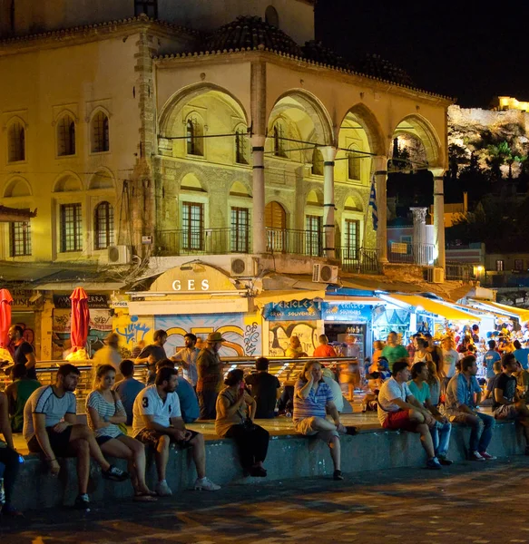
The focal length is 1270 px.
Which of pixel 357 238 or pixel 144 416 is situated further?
pixel 357 238

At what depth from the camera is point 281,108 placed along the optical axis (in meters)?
34.5

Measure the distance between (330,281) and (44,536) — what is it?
20.2 meters

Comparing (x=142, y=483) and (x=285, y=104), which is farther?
(x=285, y=104)

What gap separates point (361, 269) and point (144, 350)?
16899mm

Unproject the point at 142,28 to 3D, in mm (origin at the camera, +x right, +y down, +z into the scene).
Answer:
(-2954, -5919, 30922)

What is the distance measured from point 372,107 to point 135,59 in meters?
7.00

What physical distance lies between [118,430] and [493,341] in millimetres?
15045

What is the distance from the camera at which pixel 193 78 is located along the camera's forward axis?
30656 mm

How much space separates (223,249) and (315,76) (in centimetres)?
499

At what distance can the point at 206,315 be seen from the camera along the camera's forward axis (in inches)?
1178

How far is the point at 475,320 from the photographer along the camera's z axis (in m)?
29.7

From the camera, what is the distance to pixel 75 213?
107 ft

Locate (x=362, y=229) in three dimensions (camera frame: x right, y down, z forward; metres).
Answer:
(2.99, -1.29, 38.78)

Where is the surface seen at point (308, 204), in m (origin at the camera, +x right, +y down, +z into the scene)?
(1.28, -1.95, 36.69)

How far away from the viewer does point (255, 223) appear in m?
30.0

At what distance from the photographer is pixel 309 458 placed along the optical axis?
14594 millimetres

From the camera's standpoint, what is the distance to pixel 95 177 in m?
32.2

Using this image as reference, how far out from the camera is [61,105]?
107 feet

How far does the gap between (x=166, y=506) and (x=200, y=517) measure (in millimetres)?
724

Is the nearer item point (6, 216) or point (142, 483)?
point (142, 483)

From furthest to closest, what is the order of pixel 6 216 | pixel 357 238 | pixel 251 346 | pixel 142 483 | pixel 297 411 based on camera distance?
pixel 357 238 → pixel 251 346 → pixel 6 216 → pixel 297 411 → pixel 142 483

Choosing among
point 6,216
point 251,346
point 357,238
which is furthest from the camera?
point 357,238
